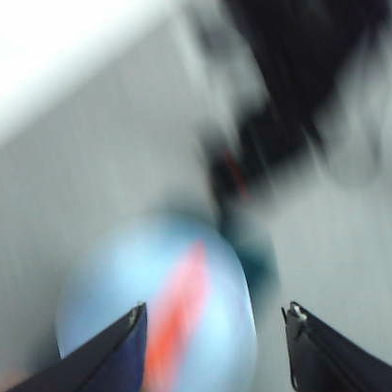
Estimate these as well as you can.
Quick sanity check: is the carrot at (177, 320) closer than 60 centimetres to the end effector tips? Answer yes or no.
yes
